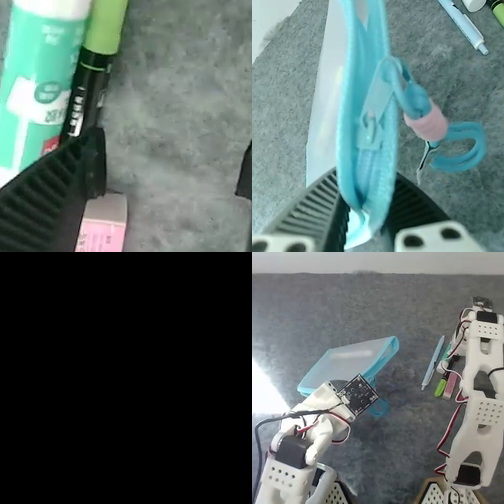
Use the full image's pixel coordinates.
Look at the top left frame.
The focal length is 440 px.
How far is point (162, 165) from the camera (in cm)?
14.0
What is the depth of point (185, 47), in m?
0.13
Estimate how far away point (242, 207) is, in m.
0.14
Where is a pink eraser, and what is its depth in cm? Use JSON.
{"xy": [95, 250], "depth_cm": 13.8}
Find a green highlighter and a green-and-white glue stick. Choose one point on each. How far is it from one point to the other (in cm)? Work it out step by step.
Green highlighter: pixel (101, 33), depth ~ 11.9 cm
Green-and-white glue stick: pixel (36, 63), depth ~ 11.4 cm
Offset across the image ~ 1.9 cm
Depth offset = 11.9 - 11.4 = 0.5 cm
Distance = sqrt(offset across the image**2 + depth offset**2) = sqrt(1.9**2 + 0.5**2) = 2.0 cm
